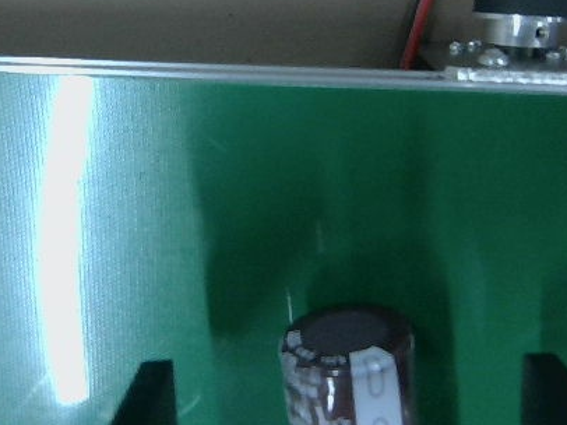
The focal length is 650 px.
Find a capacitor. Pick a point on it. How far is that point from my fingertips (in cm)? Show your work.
Where the fingertips would meet: at (345, 377), depth: about 16.0 cm
Capacitor: at (347, 355), depth: about 14.1 cm
Ahead = object depth - fingertip depth = 14.1 - 16.0 = -1.9 cm
Right of the fingertips: about -0.1 cm
Down from the fingertips: about -1.2 cm
Total distance = sqrt(ahead^2 + right^2 + down^2) = sqrt((-1.9)^2 + (-0.1)^2 + (-1.2)^2) = 2.2 cm
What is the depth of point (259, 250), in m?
0.159
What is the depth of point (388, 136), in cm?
15.1
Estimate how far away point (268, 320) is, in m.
0.163
